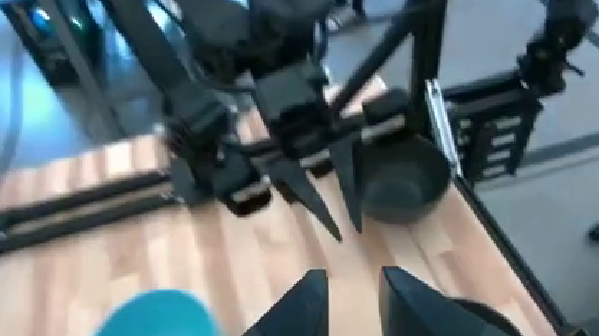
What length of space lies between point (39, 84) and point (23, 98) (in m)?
0.124

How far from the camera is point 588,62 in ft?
7.431

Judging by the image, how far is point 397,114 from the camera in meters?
0.410

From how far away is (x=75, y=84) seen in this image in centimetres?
252.3

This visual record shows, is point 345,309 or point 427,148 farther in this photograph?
point 427,148

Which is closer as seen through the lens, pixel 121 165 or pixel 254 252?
pixel 254 252

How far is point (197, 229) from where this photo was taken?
0.717 m

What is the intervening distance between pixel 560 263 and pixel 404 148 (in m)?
1.151

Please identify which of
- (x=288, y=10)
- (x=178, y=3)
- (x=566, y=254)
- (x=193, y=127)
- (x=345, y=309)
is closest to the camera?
(x=288, y=10)

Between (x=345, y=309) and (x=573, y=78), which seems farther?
(x=573, y=78)

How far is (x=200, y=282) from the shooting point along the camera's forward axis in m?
0.651

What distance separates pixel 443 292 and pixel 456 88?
0.413 metres

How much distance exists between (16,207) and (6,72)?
233.7cm

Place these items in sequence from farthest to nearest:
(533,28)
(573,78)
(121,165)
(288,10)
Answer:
(533,28), (573,78), (121,165), (288,10)

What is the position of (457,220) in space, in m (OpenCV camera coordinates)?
(0.233, 0.078, 0.679)

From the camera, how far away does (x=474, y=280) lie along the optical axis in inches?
23.87

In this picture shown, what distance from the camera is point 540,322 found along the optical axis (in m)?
0.557

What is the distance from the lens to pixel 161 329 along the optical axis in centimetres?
53.4

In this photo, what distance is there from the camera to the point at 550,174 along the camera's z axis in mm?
1801

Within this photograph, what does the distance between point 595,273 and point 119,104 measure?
2090 millimetres

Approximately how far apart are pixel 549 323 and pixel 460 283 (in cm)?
11.5

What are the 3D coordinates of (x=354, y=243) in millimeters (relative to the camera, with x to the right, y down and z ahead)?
(79, 110, 669)

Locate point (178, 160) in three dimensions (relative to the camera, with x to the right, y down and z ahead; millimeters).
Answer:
(-203, -12, 792)
